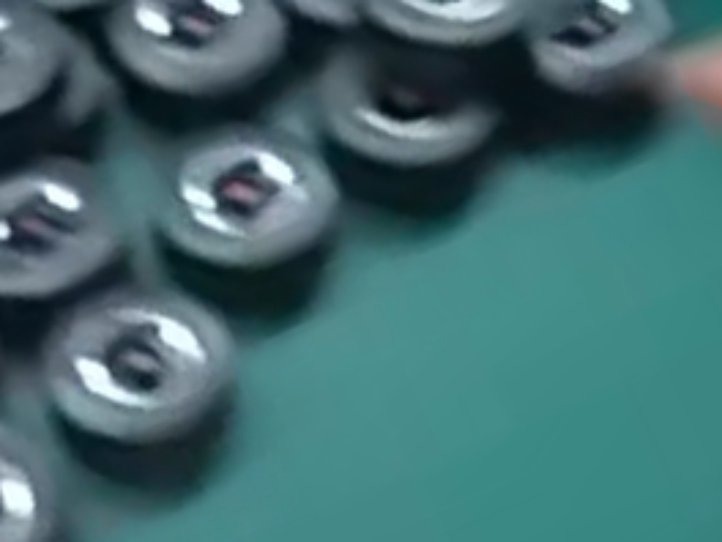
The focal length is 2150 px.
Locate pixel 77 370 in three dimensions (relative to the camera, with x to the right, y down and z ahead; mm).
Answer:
(-56, 20, 421)

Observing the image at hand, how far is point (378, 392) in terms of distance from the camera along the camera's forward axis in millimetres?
459

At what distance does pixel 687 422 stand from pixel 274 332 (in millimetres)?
88

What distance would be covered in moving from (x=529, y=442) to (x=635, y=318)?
0.034m

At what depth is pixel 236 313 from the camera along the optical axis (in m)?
0.458

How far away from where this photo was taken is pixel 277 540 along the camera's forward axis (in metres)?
0.450

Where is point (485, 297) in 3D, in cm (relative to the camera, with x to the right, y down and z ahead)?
(2.6, 0.6, 46.6)

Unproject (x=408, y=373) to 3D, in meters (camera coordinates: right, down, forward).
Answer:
(0.010, 0.022, 0.461)

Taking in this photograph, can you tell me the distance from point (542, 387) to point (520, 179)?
4.5 cm

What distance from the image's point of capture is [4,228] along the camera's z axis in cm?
43.7

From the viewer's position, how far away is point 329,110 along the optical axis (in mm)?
466

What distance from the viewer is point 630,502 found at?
45.9cm

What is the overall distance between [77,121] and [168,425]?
7.8 centimetres

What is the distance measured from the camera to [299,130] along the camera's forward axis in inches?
18.36

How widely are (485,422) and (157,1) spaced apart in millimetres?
116

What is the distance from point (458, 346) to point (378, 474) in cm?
3.2

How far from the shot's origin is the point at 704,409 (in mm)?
461

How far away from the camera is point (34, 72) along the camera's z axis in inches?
17.43
